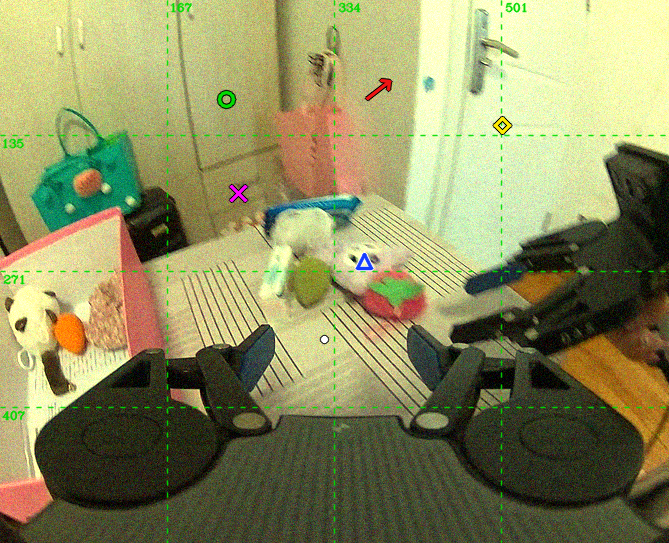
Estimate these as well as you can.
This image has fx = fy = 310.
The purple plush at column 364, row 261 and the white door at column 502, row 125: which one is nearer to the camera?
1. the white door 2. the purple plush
2
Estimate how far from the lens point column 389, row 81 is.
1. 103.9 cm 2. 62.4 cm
2
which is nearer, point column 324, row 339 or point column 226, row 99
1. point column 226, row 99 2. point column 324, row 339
2
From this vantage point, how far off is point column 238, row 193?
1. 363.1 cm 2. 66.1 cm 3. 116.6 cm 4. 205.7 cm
3
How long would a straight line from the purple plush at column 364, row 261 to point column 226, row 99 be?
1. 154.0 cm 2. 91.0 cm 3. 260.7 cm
2
